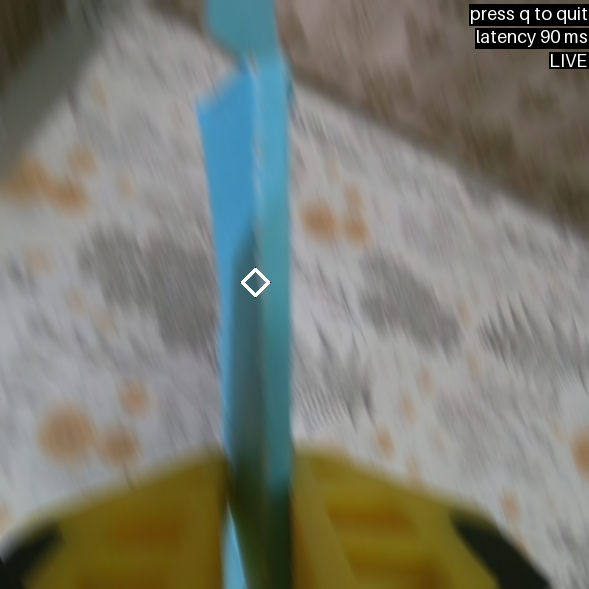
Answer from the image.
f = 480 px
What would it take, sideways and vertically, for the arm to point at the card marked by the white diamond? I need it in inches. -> 0.0 to the left, 1.6 up
